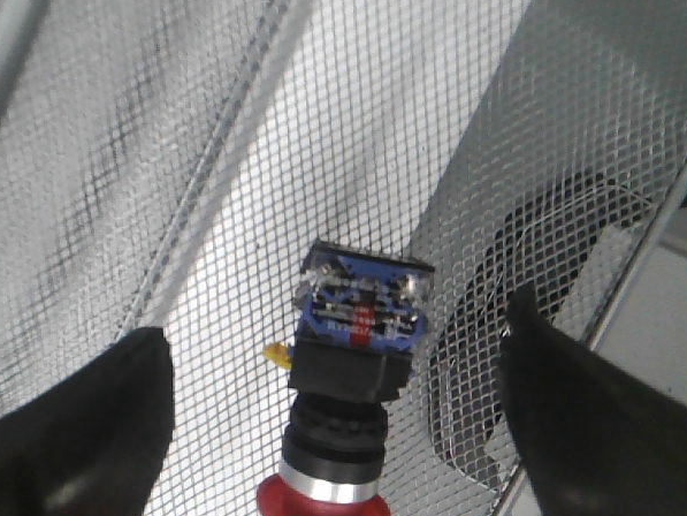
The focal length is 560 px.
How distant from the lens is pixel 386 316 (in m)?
0.15

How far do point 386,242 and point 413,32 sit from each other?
96 mm

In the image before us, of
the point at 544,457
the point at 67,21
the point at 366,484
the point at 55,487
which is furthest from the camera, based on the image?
the point at 67,21

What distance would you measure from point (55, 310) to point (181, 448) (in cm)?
9.0

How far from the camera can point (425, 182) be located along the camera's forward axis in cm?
26.2

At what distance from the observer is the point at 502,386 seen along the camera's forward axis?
11.7 cm

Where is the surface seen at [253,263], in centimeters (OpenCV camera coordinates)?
(-4.2, 0.2, 26.7)

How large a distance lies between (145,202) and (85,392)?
0.19 metres

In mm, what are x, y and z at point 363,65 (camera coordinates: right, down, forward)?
(9, -88, 253)

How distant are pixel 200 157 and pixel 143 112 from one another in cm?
3.2

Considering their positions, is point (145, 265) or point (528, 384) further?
point (145, 265)

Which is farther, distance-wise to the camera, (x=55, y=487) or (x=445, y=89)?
(x=445, y=89)

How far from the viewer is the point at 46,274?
0.855ft

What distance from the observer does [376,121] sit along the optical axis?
257 mm

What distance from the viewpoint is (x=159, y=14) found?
243 millimetres

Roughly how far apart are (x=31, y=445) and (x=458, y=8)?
0.794 feet

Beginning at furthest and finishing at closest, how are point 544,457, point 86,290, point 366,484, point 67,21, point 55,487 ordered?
point 86,290 > point 67,21 > point 366,484 > point 544,457 > point 55,487

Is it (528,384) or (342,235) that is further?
(342,235)

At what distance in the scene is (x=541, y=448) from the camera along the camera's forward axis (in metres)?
0.10

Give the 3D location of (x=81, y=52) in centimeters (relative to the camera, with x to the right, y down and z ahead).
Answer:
(-11.5, -9.0, 24.4)

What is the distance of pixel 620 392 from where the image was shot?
0.08 m

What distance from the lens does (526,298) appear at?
0.382 feet

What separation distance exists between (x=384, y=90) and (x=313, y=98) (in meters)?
0.03
